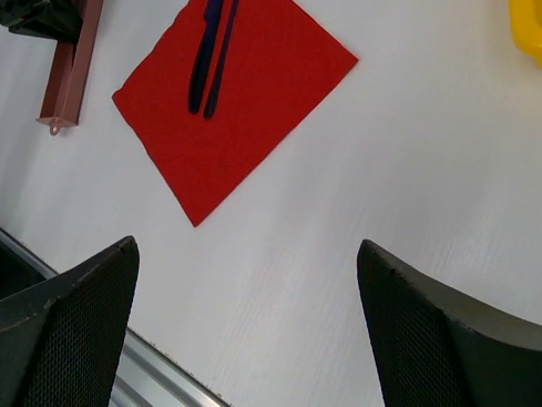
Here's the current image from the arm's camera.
the spot at column 518, row 242 depth value: 26.9cm.
the spot at column 142, row 125 depth value: 44.9cm.
the spot at column 337, row 292 depth value: 32.0cm.
